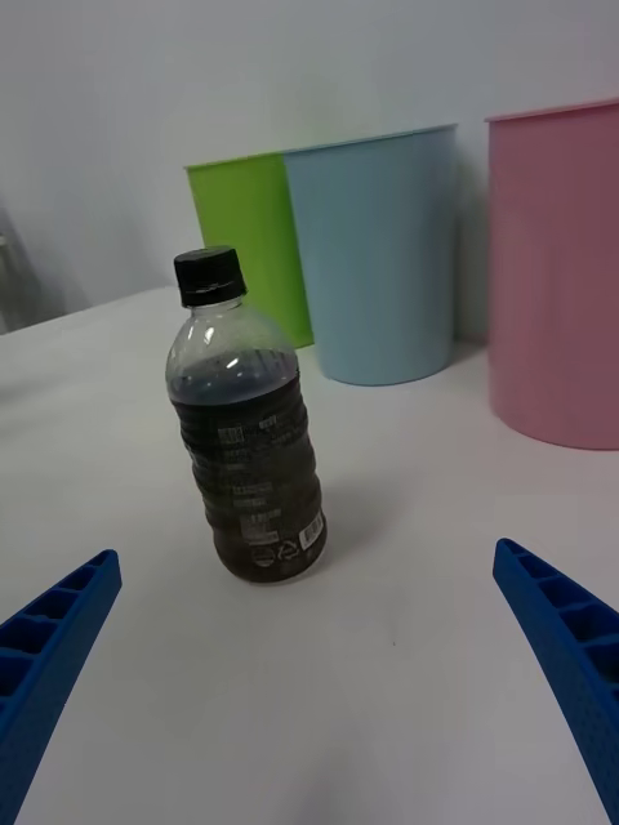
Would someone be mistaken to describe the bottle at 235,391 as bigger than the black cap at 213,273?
No

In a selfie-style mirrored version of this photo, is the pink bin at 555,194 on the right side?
No

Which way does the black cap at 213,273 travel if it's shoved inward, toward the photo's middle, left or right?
Right

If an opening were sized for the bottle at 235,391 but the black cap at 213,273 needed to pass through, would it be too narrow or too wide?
Too wide

